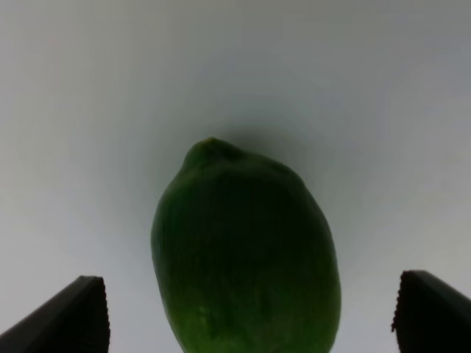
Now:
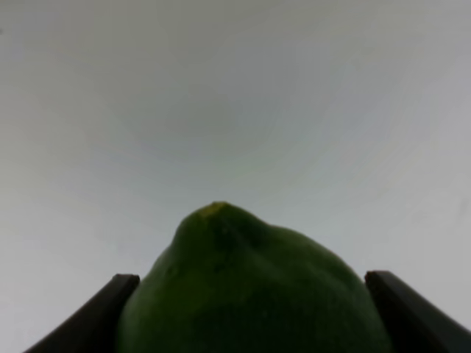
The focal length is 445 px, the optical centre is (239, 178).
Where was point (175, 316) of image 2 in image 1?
on the gripper
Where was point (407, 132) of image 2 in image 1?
out of view
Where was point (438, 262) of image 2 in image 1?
out of view
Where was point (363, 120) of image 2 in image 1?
out of view
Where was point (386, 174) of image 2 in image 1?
out of view
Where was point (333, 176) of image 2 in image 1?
out of view
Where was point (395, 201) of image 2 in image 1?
out of view
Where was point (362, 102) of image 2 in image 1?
out of view
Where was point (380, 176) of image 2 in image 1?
out of view
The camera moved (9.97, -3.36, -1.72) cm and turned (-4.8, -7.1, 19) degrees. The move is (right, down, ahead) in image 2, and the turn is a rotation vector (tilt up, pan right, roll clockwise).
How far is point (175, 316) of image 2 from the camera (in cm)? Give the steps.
Same point in image 1: it moves with the camera, so can't triangulate
Depth by eye: about 7.6 cm
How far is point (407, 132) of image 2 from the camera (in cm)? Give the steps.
Same point in image 1: out of view, so can't triangulate
Depth by eye: about 17.9 cm
